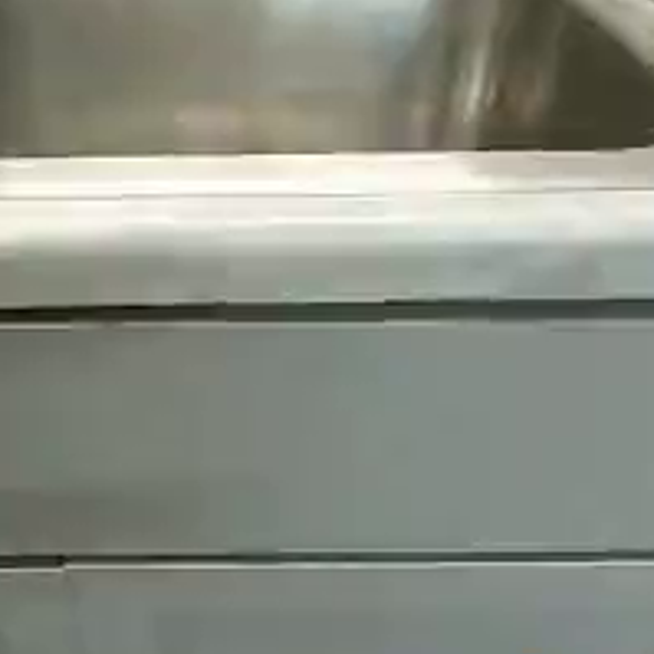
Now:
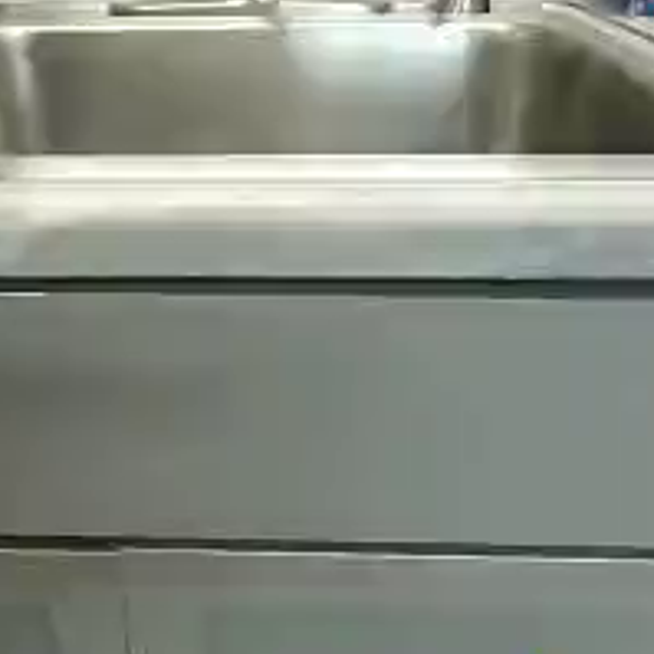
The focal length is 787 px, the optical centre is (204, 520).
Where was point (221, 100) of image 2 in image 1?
[167, 40]
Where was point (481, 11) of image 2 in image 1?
out of view
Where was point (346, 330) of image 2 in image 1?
[292, 353]
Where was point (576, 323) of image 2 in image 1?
[536, 342]
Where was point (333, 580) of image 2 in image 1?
[289, 587]
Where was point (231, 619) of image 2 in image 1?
[187, 624]
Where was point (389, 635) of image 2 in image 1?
[347, 634]
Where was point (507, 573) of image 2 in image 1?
[465, 576]
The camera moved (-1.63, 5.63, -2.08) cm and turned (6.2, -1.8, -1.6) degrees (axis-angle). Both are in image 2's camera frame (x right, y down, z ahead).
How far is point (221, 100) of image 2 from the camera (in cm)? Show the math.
In image 1: (167, 40)
Lens distortion: small
Without the rotation = (167, 40) rotated by (-6.2, 1.8, 1.6) degrees = (205, 150)
Parallax in y = 150 − 100 = 50 px
Pixels from centre = 150 − 520 = -370 px
Depth = (focal length × move down − pixels from centre × move ahead) ÷ parallax = (787 × 5.63 − (-370) × (-2.08)) ÷ 50 = (4430.81 − 769.6) ÷ 50 = 3661.21 ÷ 50 = 73.2 cm
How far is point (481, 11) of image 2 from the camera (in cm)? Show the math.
In image 1: out of view, so can't triangulate
Depth by eye ≈ 73.3 cm
